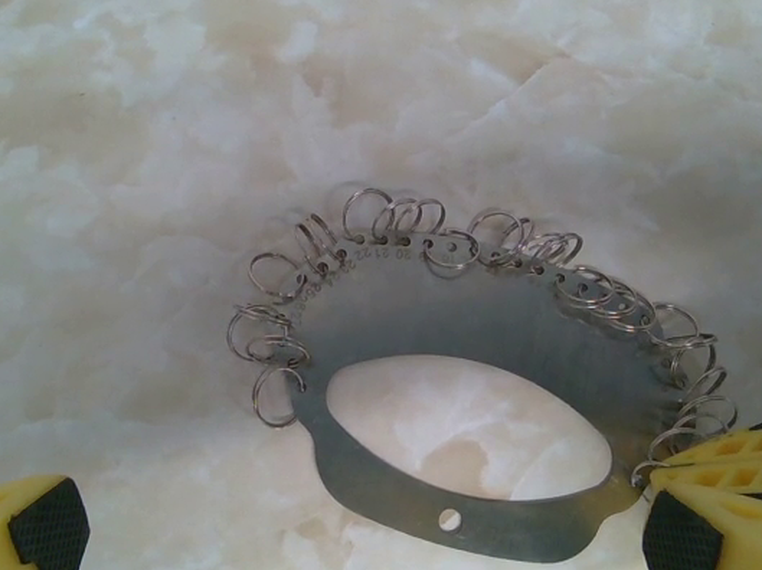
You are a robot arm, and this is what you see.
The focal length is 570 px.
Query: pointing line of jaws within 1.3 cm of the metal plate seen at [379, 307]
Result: no
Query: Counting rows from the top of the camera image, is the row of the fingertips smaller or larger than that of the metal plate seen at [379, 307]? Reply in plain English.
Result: The row number is larger for the fingertips.
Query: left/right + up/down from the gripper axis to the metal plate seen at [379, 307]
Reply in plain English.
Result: Move 0.6 cm to the right and 3.2 cm down.
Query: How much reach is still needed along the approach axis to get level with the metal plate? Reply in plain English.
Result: Close to 13.7 cm.
